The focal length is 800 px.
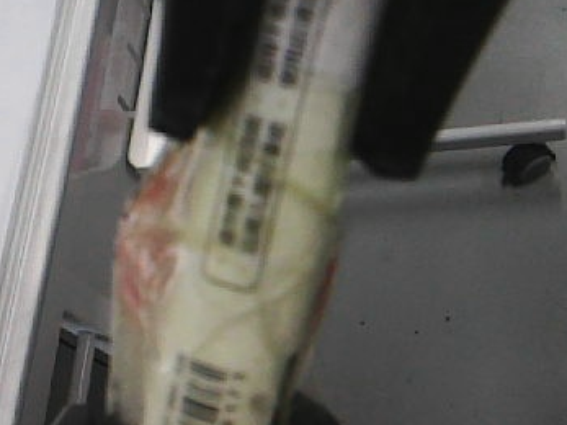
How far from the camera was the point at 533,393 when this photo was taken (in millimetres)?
1042

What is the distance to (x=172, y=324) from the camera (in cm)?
8.0

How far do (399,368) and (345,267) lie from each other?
16.9 cm

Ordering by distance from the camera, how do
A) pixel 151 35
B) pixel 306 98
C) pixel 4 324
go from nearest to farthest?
pixel 306 98
pixel 4 324
pixel 151 35

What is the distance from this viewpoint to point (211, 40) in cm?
6.9

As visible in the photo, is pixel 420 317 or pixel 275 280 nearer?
pixel 275 280

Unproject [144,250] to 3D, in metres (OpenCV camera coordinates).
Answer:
(-0.015, 0.004, 0.085)

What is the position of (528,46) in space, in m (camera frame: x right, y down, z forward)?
(0.358, -0.244, 1.255)

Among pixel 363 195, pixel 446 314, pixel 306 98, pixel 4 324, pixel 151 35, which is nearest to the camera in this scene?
pixel 306 98

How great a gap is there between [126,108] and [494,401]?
73.0cm

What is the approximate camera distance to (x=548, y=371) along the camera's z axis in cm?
104.8

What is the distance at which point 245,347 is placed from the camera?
3.04 inches

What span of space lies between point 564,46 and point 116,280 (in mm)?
1246

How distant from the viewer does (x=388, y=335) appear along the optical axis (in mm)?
1131

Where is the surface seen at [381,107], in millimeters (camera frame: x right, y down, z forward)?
(9, -9, 74)

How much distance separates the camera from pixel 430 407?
1.070 m

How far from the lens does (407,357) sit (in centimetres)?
111.0

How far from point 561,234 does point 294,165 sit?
3.649ft

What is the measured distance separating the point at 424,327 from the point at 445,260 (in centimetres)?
10.2

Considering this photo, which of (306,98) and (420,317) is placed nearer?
(306,98)

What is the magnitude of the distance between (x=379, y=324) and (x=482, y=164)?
27.6 centimetres

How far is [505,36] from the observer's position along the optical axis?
1275mm
